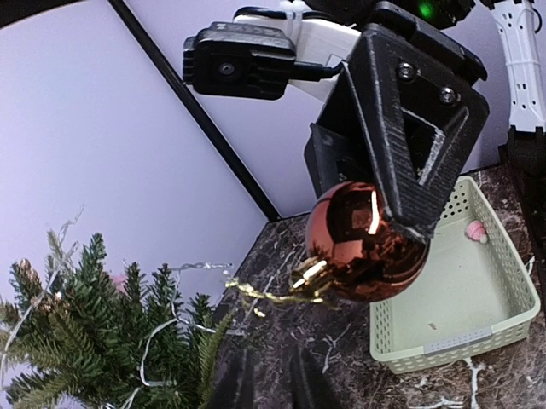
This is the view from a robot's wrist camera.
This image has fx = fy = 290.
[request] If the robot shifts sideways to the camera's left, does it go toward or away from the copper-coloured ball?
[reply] away from
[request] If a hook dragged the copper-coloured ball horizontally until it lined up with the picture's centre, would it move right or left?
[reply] left
